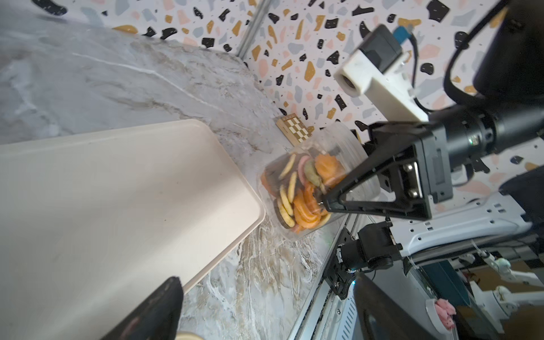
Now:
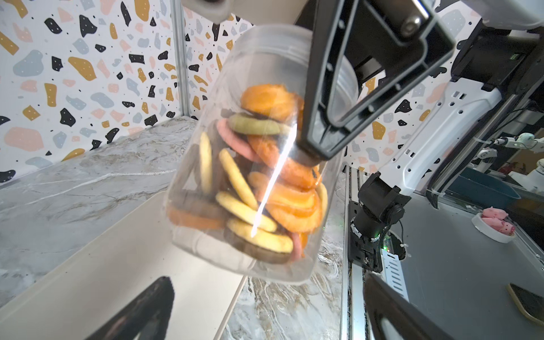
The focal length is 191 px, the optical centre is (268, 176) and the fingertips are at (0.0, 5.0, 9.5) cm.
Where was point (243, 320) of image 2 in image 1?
[223, 274]
